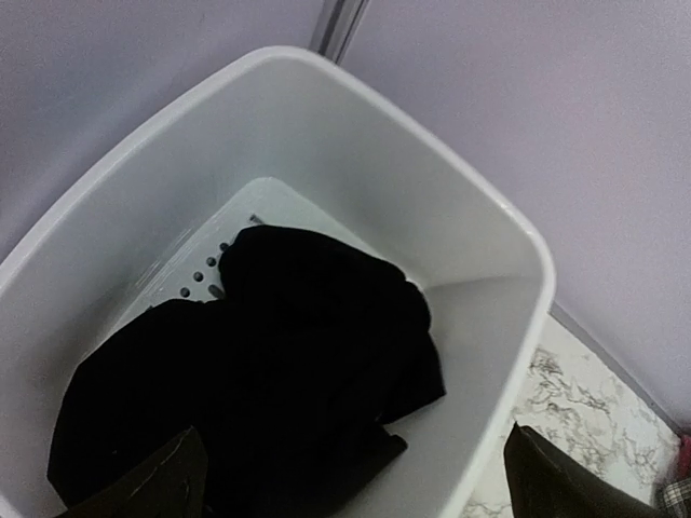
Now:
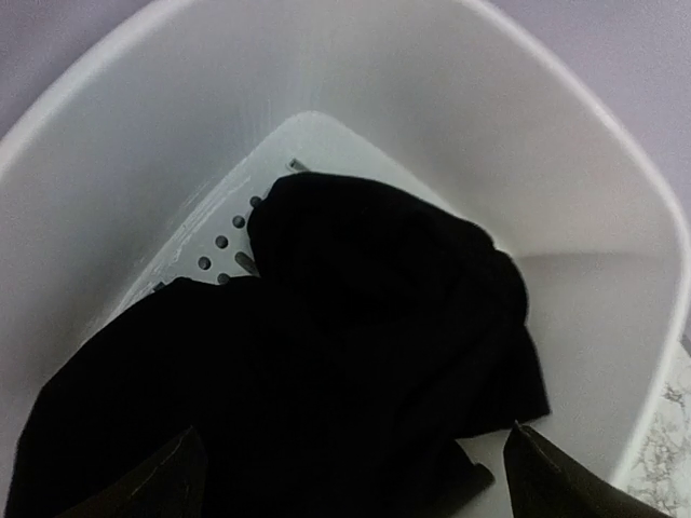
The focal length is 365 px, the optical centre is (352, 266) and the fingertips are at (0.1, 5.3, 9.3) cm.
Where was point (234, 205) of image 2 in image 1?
[207, 248]
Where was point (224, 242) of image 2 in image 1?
[200, 276]
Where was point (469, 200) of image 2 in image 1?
[387, 246]
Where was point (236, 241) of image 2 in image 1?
[210, 276]
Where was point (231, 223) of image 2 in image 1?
[205, 263]
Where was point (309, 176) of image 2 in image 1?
[265, 228]
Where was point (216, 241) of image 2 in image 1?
[194, 275]
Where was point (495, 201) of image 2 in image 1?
[407, 247]
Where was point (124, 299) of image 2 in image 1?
[121, 318]
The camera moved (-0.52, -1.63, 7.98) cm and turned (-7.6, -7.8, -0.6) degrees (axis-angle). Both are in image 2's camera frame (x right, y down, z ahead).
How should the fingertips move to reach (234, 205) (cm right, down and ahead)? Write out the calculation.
Match in image 1: (207, 248)
Lens distortion: too large to triangulate
Depth by eye ≈ 24.5 cm
Right of the camera ≈ -8.3 cm
Down from the camera ≈ -4.3 cm
Offset = (right, down, depth) - fingertips = (-8.3, -4.3, 24.5) - (0.1, 5.3, 9.3) = (-8.4, -9.6, 15.2) cm
Would the fingertips close on that exact spot? no
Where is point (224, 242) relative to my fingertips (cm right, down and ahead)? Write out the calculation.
Match in image 1: (200, 276)
Lens distortion: too large to triangulate
Depth by eye ≈ 23.9 cm
Right of the camera ≈ -8.8 cm
Down from the camera ≈ -1.6 cm
Offset = (right, down, depth) - fingertips = (-8.8, -1.6, 23.9) - (0.1, 5.3, 9.3) = (-8.9, -6.9, 14.6) cm
Would the fingertips close on that exact spot? no
